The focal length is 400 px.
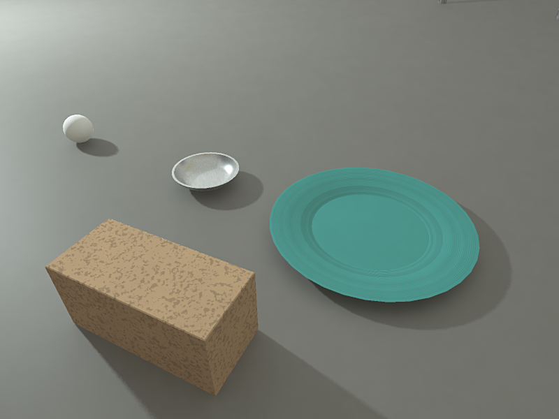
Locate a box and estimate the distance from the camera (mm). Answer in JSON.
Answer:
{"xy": [159, 301], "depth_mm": 295}

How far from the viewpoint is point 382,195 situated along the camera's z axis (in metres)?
0.517

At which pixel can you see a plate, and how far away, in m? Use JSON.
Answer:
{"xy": [374, 234], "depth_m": 0.459}

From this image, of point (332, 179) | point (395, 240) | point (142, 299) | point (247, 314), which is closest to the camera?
point (142, 299)

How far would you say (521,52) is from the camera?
998 millimetres

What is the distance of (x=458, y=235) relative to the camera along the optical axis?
1.462ft

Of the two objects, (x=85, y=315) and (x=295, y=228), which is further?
(x=295, y=228)

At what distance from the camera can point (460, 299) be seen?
1.282 ft

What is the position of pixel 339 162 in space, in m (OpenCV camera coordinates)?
(0.089, -0.069, 0.591)

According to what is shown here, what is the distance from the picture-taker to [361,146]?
24.76 inches

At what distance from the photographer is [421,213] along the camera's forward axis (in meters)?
0.487

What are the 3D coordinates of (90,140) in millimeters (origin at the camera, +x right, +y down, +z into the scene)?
(-303, -110, 645)

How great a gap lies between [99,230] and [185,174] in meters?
0.211

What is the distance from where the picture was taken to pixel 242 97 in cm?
78.2

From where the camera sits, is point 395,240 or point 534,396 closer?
point 534,396

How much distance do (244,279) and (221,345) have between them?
0.051m

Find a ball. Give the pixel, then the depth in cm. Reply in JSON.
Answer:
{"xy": [78, 128], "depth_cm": 61.2}

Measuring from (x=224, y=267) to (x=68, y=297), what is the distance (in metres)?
0.137

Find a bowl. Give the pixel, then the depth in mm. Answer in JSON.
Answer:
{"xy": [205, 171], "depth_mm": 565}

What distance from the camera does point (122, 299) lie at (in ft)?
0.973

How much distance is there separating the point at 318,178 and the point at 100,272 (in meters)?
0.303
